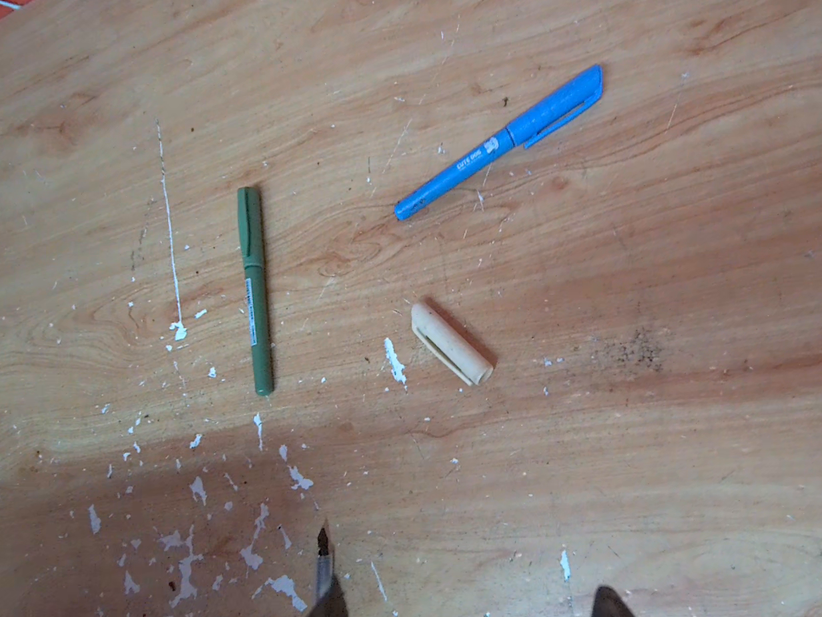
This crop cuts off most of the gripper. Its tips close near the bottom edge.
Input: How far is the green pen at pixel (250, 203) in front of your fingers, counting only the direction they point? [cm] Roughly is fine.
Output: 26cm.
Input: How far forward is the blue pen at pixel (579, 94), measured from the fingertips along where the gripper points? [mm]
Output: 219mm.
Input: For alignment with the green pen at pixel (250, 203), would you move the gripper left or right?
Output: Left.
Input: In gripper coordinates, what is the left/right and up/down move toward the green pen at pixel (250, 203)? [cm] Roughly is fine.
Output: Left: 15cm / up: 4cm.
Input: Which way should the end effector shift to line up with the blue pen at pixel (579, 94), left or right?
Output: Right.
